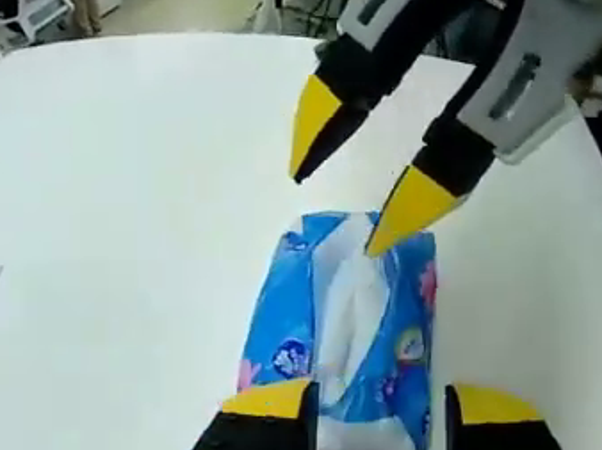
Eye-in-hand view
From the lens, the blue tissue pack near (339, 338) is about 16.5 cm away.
Pixel (380, 84) sits 13.5 cm from the camera.
The camera sees pixel (285, 427) at a depth of 8.3 cm.
Relative to the camera, pixel (353, 408) sits at a depth of 15.1 cm.
The actual distance between pixel (285, 427) and the blue tissue pack near (339, 338) is close to 8.5 cm.
